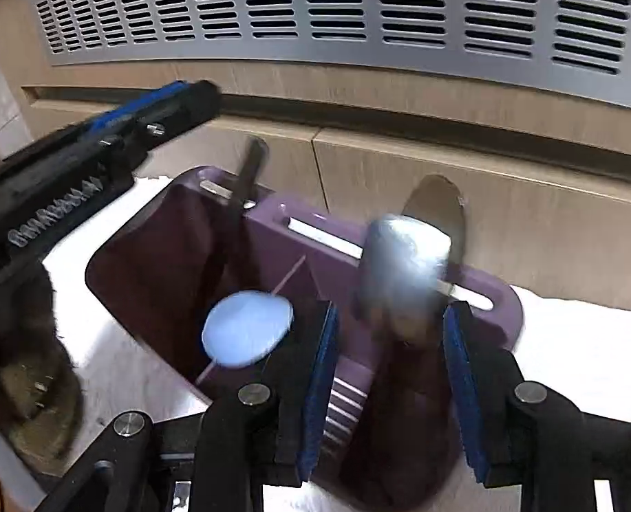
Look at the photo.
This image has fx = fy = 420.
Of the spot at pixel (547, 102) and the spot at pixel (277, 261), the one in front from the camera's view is the spot at pixel (547, 102).
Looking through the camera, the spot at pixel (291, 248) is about 7.3 inches away.
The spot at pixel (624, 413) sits 7.1 inches from the camera.
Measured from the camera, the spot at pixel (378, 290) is 5.2 inches away.
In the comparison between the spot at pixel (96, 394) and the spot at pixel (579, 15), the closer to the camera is the spot at pixel (579, 15).
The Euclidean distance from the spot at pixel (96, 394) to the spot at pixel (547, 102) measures 13.0 inches.
